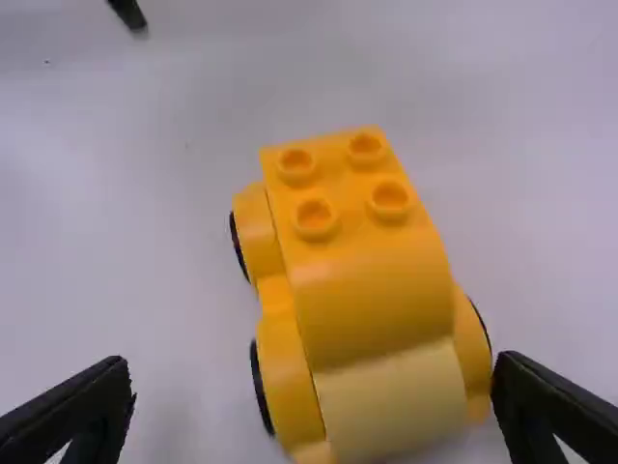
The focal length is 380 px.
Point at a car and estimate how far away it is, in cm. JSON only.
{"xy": [362, 301], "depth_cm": 7.9}
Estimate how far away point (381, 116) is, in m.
0.19
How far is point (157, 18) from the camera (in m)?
0.27
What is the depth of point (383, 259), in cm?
8.0
